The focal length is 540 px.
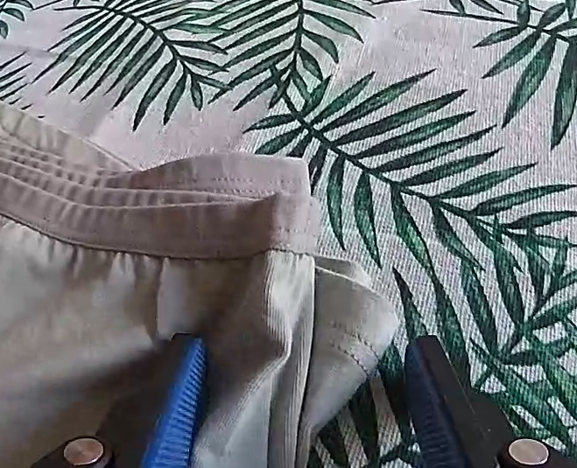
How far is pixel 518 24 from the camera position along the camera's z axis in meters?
0.192

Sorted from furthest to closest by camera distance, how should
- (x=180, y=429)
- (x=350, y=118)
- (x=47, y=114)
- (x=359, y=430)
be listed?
(x=47, y=114) > (x=350, y=118) > (x=359, y=430) > (x=180, y=429)

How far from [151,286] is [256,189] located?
39 millimetres

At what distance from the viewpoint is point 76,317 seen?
0.457 ft

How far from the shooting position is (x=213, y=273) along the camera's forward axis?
136 millimetres

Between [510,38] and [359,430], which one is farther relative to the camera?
[510,38]

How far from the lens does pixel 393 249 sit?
15.3 cm

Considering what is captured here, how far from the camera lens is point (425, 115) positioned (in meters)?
0.175

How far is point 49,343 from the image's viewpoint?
13.5cm

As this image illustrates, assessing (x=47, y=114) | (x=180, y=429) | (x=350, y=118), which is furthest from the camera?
(x=47, y=114)

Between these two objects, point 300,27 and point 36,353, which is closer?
point 36,353

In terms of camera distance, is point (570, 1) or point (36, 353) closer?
point (36, 353)

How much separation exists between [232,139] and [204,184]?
0.116ft

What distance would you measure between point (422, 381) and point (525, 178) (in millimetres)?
84

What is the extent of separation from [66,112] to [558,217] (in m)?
0.187

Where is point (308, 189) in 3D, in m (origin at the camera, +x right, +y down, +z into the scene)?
(0.006, -0.012, 0.151)

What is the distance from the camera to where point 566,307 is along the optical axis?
0.434 ft

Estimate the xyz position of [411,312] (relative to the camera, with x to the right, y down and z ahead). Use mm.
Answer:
(32, 21, 142)

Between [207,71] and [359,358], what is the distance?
13.6 cm

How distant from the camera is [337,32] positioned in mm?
207

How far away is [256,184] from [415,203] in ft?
0.157

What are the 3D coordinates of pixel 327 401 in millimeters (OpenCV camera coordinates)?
(9, 38, 120)

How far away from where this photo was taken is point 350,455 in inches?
4.90
